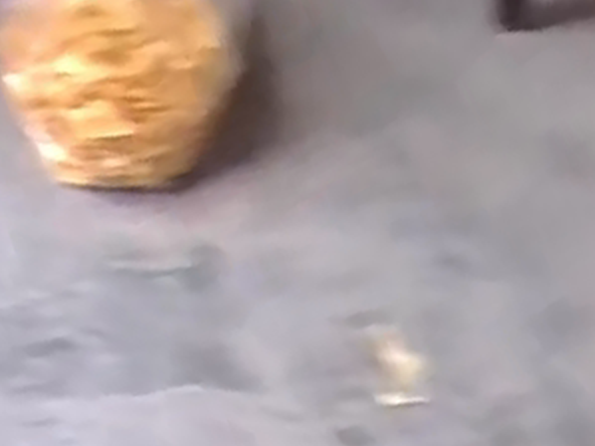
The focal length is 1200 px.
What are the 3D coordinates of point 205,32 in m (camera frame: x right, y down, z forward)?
(-0.073, -0.152, 0.959)

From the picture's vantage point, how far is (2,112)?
2.978 feet

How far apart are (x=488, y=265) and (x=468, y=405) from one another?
0.12 metres

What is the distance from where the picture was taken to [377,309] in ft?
2.97

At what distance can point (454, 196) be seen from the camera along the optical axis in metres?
0.90

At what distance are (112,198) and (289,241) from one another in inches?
5.46

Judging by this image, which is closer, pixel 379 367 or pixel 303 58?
pixel 379 367

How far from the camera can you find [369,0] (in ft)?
3.51

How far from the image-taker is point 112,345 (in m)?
0.86

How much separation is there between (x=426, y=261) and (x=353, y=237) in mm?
57

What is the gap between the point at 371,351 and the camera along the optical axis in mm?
868

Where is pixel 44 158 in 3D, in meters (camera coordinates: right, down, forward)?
(-0.192, -0.049, 0.899)

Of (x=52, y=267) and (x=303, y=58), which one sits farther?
(x=303, y=58)

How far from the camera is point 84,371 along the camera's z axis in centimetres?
82.2

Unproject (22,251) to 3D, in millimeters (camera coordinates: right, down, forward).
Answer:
(-204, 22, 881)

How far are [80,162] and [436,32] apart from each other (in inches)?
14.16

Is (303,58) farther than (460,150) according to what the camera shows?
Yes

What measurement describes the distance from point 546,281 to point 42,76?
1.329 ft

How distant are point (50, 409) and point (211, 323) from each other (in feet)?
0.45

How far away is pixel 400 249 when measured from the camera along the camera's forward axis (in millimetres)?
905

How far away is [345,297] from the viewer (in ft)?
2.96
